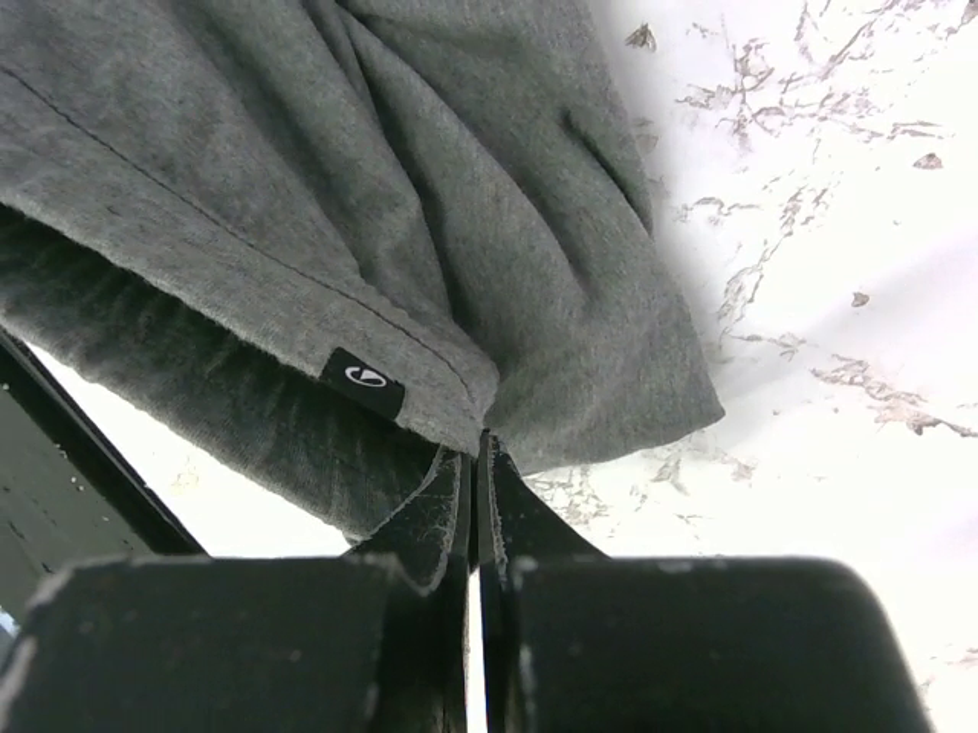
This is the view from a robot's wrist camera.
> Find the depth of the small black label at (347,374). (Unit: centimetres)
Roughly 13.7 centimetres
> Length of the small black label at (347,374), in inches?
Roughly 0.8 inches
